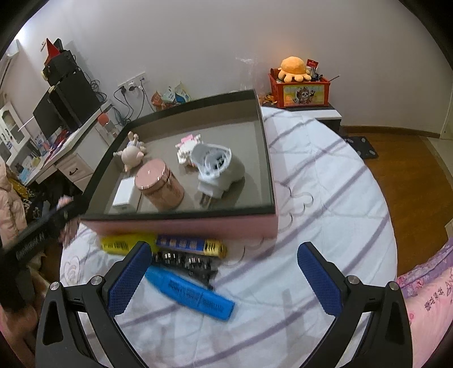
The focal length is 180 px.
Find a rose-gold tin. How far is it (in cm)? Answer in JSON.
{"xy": [158, 184], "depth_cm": 18.7}
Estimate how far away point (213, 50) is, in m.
0.780
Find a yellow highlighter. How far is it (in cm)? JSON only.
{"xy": [124, 245], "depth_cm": 19.6}
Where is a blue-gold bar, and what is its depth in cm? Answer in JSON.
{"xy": [192, 245], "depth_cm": 17.2}
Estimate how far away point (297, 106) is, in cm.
85.1
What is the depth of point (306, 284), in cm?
13.4
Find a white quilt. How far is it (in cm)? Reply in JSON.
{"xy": [326, 198], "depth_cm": 17.8}
